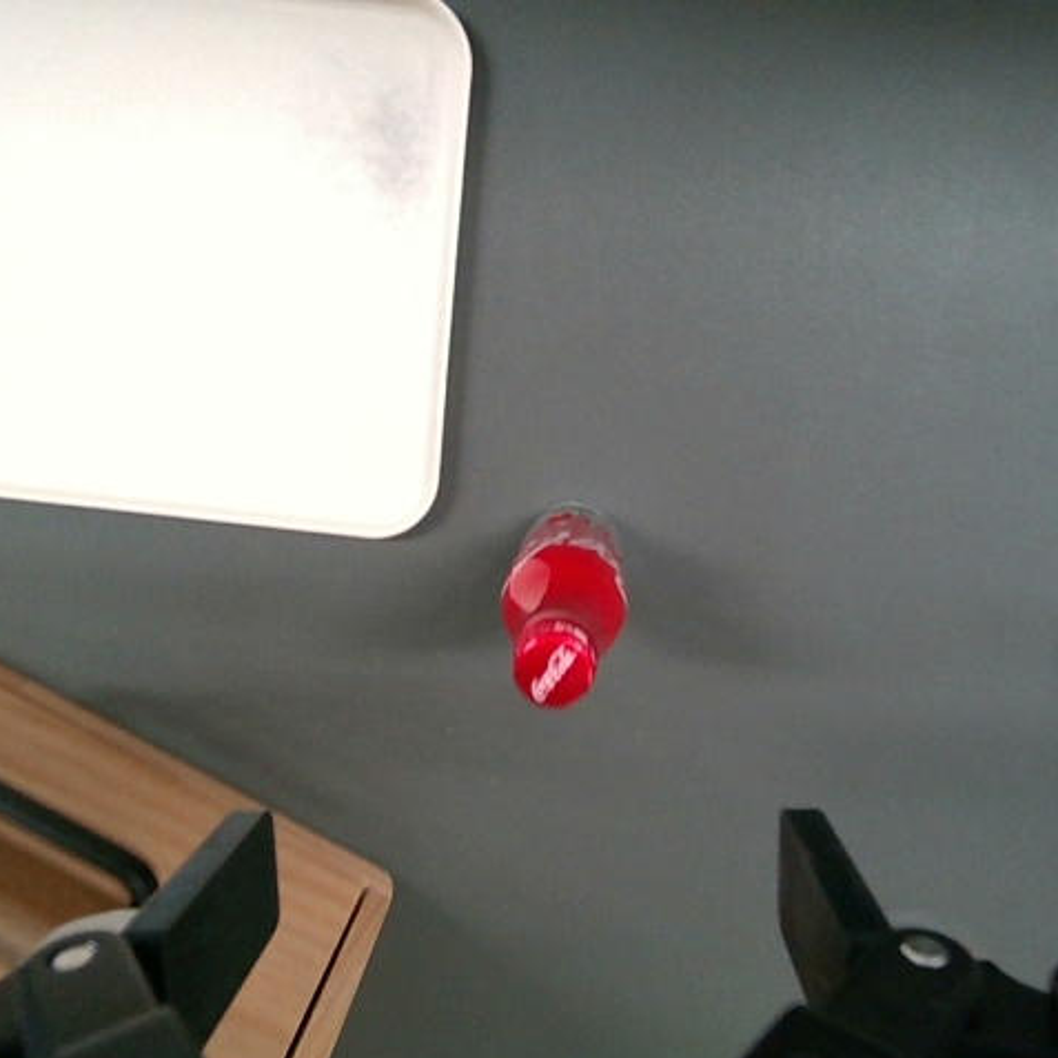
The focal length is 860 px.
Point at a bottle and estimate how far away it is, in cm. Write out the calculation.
Location: (564, 593)
Edge pixels: (505, 615), (625, 596)
Apparent span = sqrt((625 - 505)**2 + (615 - 596)**2) = 121 px
Actual span ~ 4.9 cm
Depth = focal length * actual span / apparent span = 860 * 4.9 / 121 = 34.8 cm
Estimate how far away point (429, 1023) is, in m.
0.515
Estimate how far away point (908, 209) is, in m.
0.424
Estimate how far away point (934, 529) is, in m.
0.455
